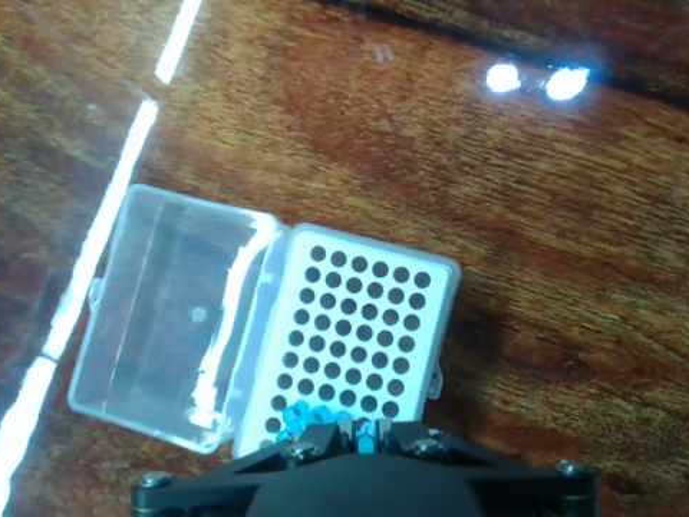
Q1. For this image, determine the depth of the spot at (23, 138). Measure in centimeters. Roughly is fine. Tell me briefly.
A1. Looks like 40 centimetres.

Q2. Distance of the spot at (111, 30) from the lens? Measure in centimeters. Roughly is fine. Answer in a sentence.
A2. That's 40 centimetres.

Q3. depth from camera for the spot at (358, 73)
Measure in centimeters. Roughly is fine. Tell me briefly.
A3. 38 centimetres from the camera.

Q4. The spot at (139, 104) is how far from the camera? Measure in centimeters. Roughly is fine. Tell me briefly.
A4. Depth: 39 centimetres.

